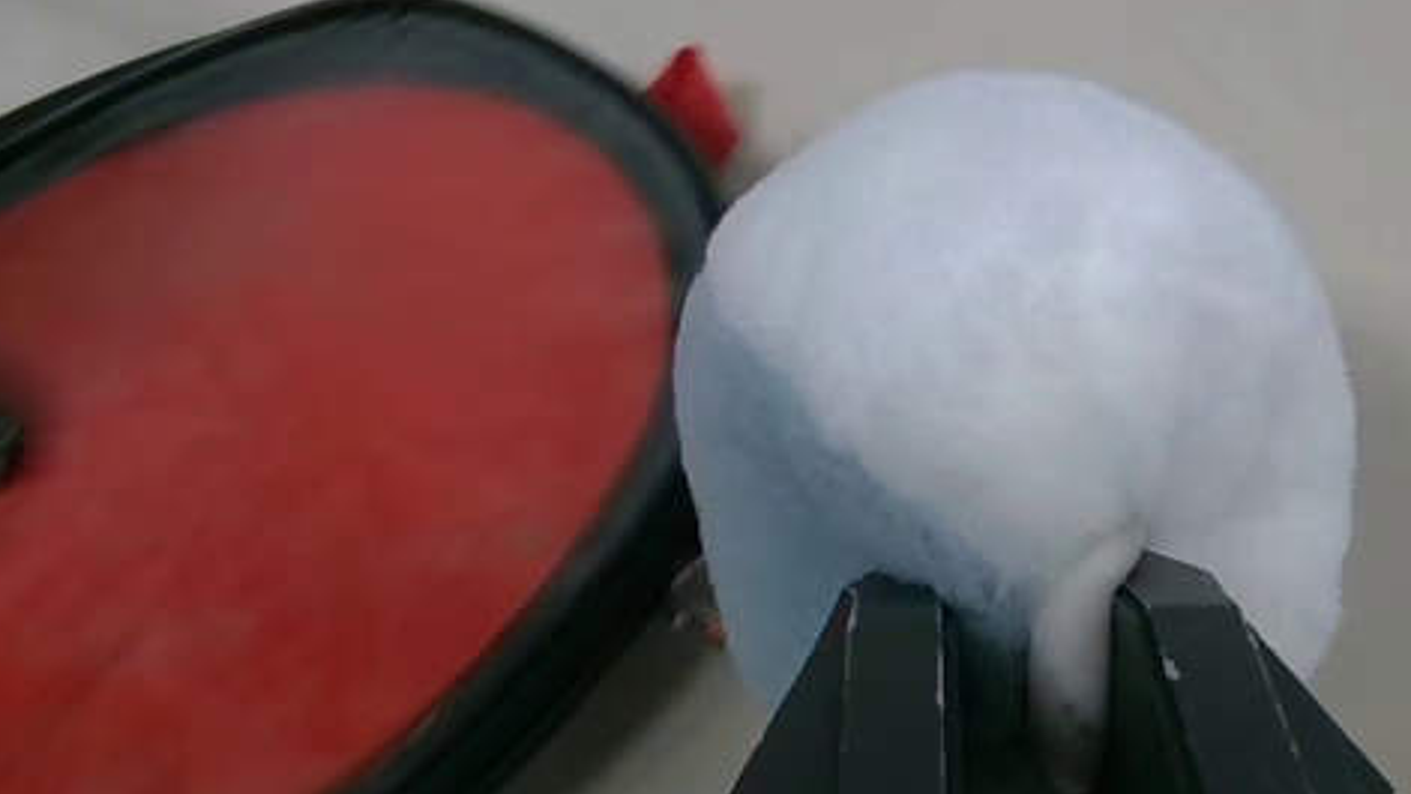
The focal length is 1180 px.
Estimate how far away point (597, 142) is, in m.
0.22
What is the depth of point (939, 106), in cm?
10.5
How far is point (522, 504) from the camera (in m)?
0.19
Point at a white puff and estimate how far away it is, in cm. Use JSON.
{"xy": [1017, 411], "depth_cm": 8.4}
